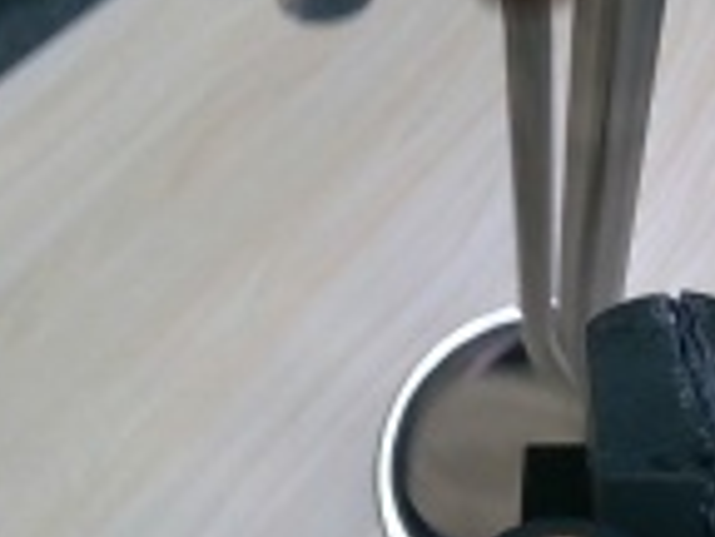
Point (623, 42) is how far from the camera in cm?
Somewhere near 21.7 centimeters.
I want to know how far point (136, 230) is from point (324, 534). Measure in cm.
I get 16.9 centimeters.
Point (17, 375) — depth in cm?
About 45.9 centimeters from the camera.
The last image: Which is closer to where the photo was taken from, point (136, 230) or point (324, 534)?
Looks like point (324, 534).
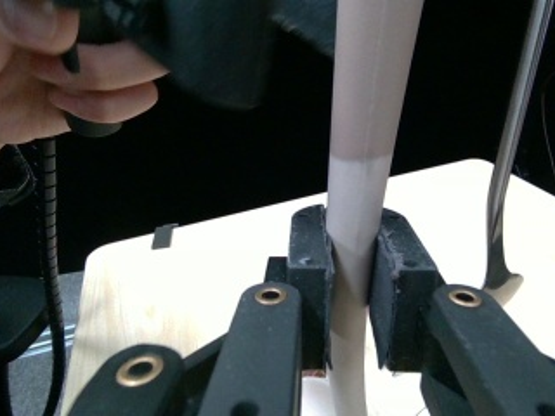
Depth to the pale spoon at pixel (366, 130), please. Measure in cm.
Estimated at 7.1 centimeters.
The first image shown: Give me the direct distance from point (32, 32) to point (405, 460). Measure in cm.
Around 133.7 centimeters, point to point.
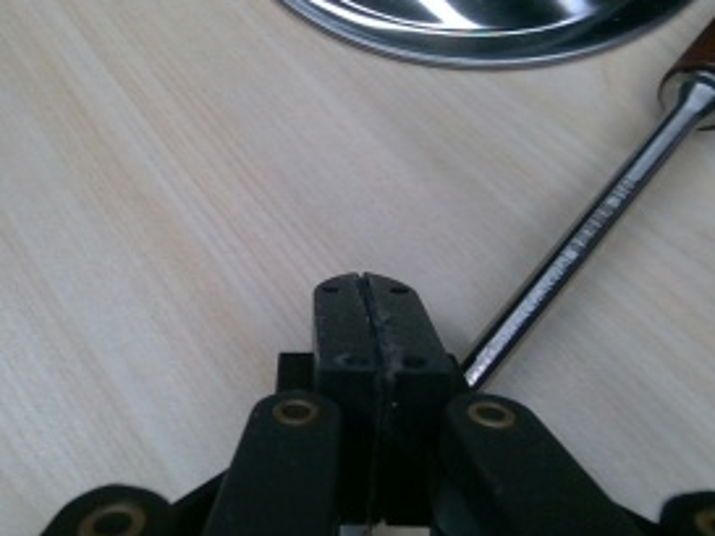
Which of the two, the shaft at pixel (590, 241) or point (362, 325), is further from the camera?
The shaft at pixel (590, 241) is the more distant one.
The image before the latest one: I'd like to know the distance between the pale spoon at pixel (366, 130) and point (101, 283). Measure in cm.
About 41.8 centimeters, straight-line.
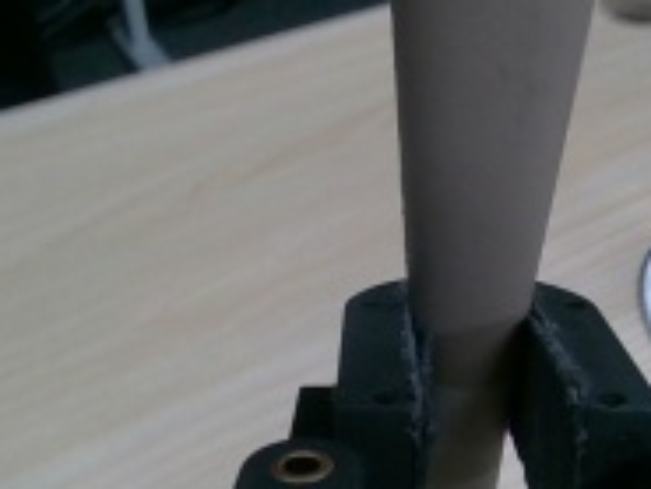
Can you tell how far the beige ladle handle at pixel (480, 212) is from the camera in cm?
Approximately 7.7 centimeters.
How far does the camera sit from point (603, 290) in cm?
33.5 centimeters or so.
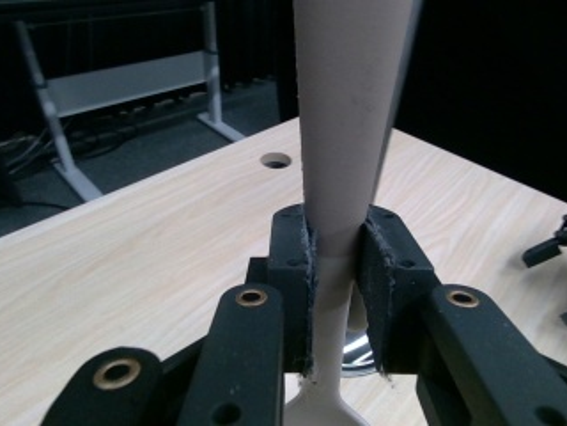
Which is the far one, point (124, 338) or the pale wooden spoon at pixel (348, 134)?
The farther one is point (124, 338).
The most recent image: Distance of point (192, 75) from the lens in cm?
Around 192.7 centimeters.
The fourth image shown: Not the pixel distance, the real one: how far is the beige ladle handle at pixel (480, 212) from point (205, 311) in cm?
My estimate is 26.3 centimeters.
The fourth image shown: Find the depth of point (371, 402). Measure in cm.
The depth is 7.6 centimeters.
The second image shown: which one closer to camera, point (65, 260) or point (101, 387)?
Pretty sure it's point (101, 387).
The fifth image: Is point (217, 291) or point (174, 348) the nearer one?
The nearer one is point (174, 348).
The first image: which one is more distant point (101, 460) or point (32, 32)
Point (32, 32) is further.
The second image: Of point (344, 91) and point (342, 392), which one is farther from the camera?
Point (342, 392) is further away.
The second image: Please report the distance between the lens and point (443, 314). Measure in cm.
Roughly 6.4 centimeters from the viewpoint.
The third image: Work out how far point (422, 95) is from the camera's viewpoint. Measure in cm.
Depth: 14.3 centimeters.
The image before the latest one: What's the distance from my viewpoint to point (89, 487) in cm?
Estimated at 27.0 centimeters.
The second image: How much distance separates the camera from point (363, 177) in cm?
That's 7.6 centimeters.
